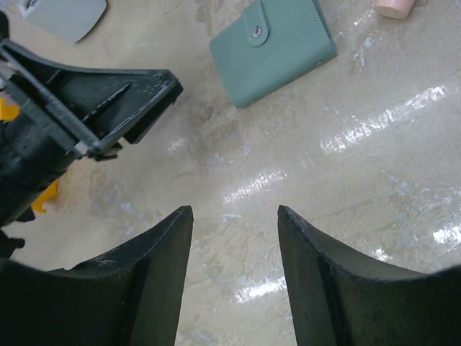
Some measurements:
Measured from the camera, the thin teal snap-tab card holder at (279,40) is 25 centimeters away.
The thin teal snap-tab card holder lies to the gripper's right.
